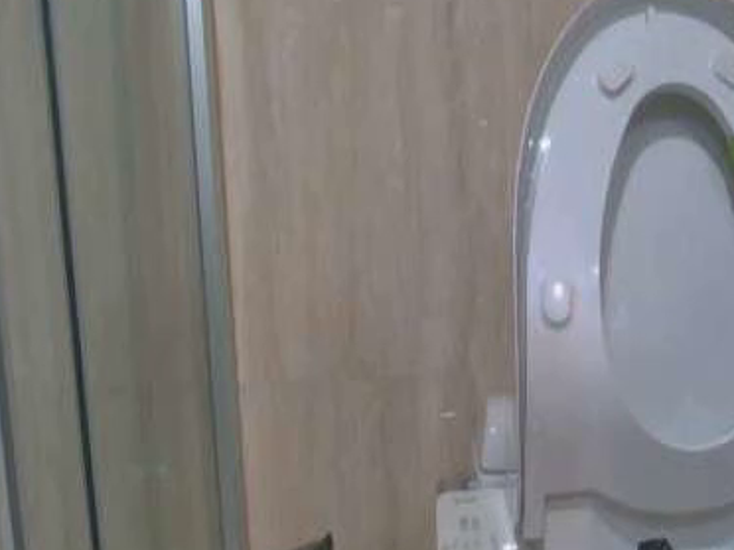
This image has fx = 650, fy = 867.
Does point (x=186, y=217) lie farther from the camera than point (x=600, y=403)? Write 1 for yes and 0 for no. 1
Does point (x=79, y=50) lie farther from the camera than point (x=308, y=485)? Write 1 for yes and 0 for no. 0
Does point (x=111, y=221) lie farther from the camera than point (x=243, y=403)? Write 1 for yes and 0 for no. 0
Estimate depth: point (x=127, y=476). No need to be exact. About 0.64 metres.
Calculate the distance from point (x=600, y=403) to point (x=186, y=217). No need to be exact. Somewhere around 0.54 metres.
